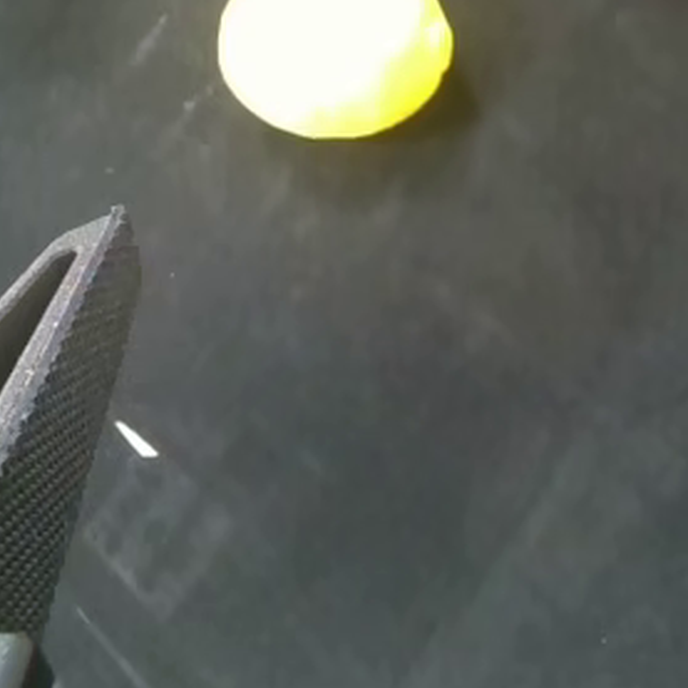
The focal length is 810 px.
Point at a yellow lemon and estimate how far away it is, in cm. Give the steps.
Location: (334, 23)
Edges: (219, 39), (450, 39)
Apparent span = 450 - 219 = 231 px
True span ≈ 7.9 cm
Distance = focal length * true span / apparent span = 810 * 7.9 / 231 = 27.7 cm
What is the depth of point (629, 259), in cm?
26.6
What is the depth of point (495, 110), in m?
0.291
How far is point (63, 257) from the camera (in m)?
0.113
